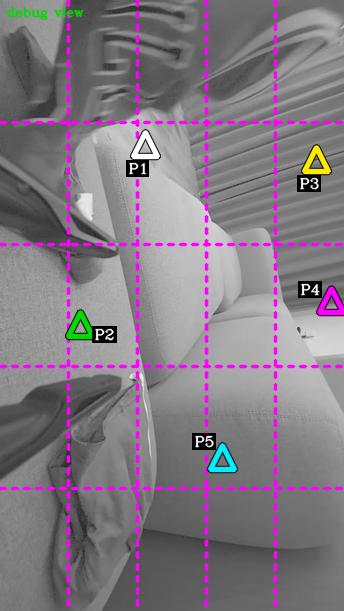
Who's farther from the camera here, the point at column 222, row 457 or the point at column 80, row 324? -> the point at column 222, row 457
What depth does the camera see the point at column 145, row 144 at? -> 1.96 meters
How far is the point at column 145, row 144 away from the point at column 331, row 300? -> 2.71 meters
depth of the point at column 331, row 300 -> 3.51 meters
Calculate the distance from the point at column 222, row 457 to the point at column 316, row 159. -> 3.70 meters
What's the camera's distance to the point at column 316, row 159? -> 3.39 meters
